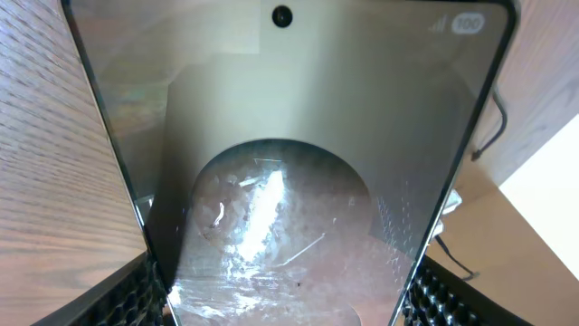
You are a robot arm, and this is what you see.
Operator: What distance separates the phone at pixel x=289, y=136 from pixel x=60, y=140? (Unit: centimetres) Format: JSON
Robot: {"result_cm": 9.8}
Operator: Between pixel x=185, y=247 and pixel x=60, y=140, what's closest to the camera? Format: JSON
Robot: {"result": "pixel x=185, y=247"}
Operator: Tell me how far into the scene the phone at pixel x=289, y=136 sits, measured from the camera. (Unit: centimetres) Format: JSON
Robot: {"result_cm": 7.4}
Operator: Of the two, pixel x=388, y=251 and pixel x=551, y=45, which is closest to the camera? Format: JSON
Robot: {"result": "pixel x=388, y=251"}
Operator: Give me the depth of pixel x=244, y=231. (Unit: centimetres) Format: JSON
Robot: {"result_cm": 8.5}
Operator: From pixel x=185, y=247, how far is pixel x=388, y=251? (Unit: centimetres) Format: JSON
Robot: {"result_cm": 6.1}
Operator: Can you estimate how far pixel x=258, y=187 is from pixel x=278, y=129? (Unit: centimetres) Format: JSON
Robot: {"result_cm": 1.7}
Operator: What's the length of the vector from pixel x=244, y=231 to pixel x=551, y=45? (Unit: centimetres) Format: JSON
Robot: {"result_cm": 26.6}
